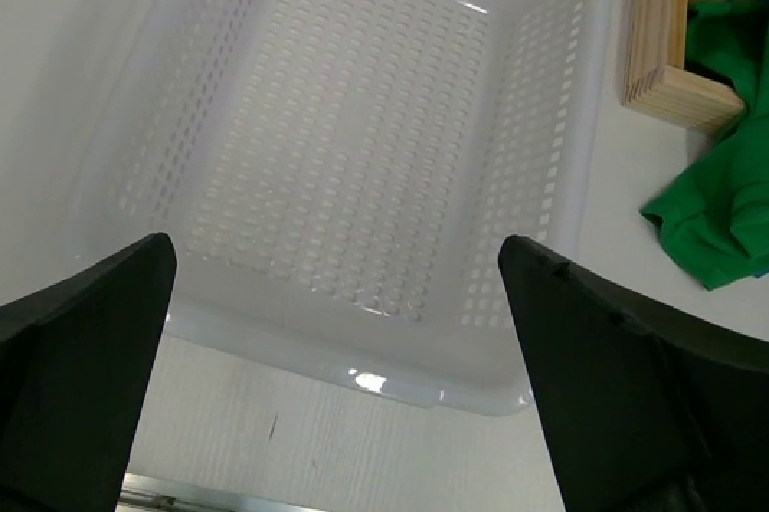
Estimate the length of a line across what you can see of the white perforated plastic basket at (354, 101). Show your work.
Actual size: about 26.5 cm
Opposite edges: (140, 39), (585, 173)
Apparent size = sqrt((585 - 140)^2 + (173 - 39)^2) = 465 px
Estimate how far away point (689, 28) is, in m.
0.48
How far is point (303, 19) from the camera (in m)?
0.43
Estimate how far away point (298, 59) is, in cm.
42.5
